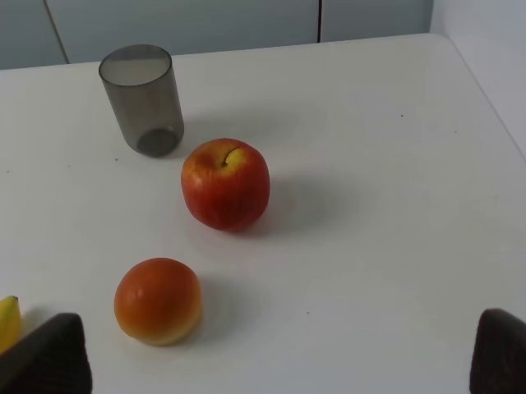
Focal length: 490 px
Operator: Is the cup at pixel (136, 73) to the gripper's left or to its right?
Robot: Left
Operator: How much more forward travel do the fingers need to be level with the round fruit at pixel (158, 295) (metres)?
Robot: 0.206 m
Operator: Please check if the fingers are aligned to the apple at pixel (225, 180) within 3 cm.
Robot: No
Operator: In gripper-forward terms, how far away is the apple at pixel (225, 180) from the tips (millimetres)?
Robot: 282 mm
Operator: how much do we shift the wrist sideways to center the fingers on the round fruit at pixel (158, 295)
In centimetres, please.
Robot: Left: 7.8 cm
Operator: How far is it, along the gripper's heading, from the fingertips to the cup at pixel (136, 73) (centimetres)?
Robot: 41.1 cm
